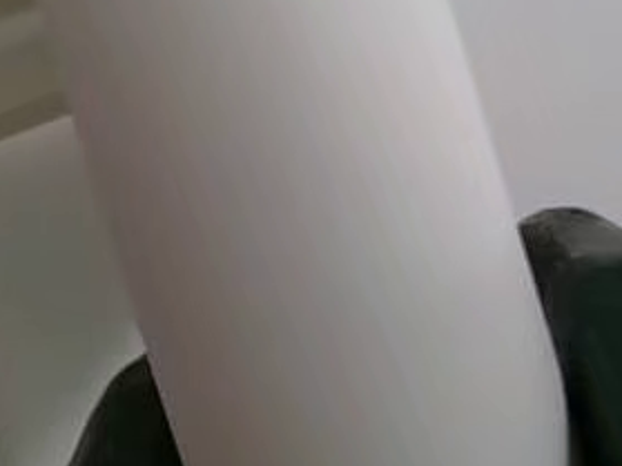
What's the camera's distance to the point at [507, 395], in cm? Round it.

6 cm.

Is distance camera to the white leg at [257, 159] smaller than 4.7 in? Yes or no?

Yes

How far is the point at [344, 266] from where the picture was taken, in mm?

I'd say 60 mm.

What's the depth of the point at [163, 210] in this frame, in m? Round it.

I'd say 0.06 m.

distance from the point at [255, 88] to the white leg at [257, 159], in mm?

I get 5 mm.

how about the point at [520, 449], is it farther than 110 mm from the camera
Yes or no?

No

